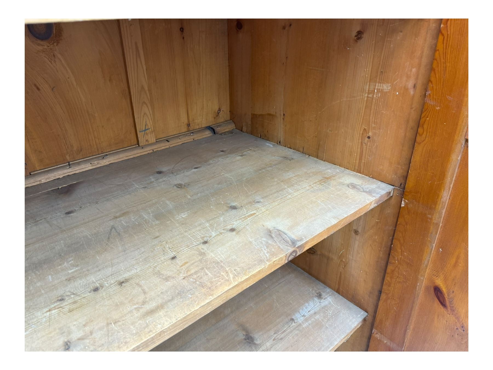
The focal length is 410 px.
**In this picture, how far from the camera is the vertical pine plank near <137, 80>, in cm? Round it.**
Roughly 109 cm from the viewpoint.

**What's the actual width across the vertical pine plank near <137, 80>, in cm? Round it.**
I'd put it at 5 cm.

